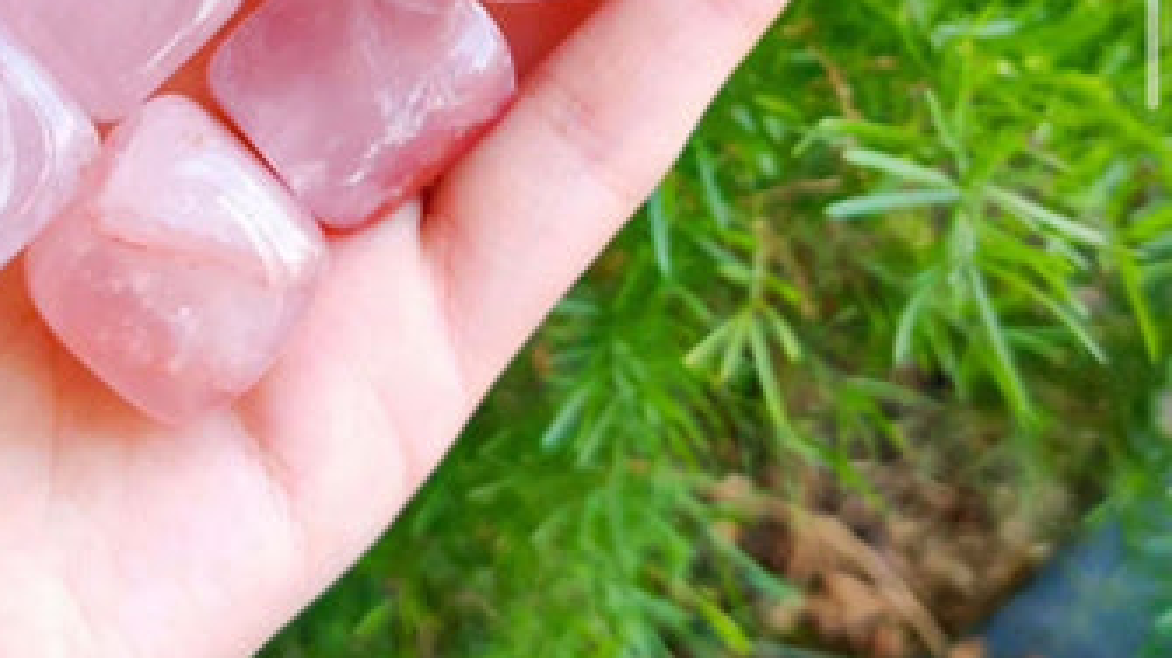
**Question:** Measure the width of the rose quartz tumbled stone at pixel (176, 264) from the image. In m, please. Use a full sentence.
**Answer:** The real width of the rose quartz tumbled stone at pixel (176, 264) is roughly 0.025 metres.

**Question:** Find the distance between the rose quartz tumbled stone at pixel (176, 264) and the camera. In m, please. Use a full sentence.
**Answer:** The distance between the camera and the rose quartz tumbled stone at pixel (176, 264) comes out to 0.247 metres.

